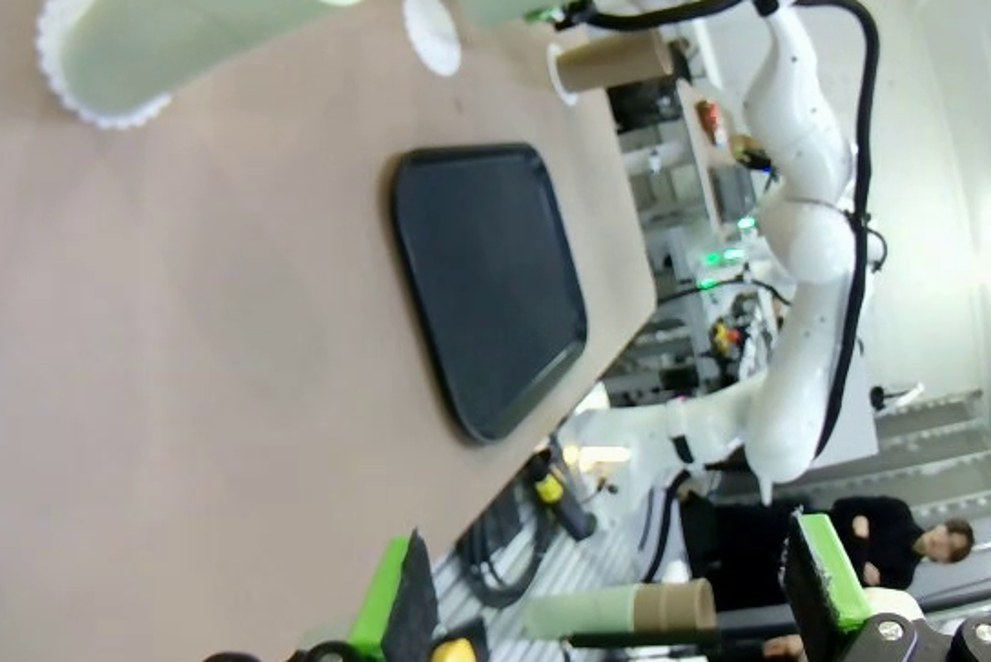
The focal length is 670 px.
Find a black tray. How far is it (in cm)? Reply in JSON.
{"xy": [489, 285], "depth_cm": 63.5}
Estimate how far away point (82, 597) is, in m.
0.226
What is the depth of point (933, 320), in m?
4.446
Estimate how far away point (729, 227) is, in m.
2.377
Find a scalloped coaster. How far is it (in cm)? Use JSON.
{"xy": [64, 42], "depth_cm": 25.5}
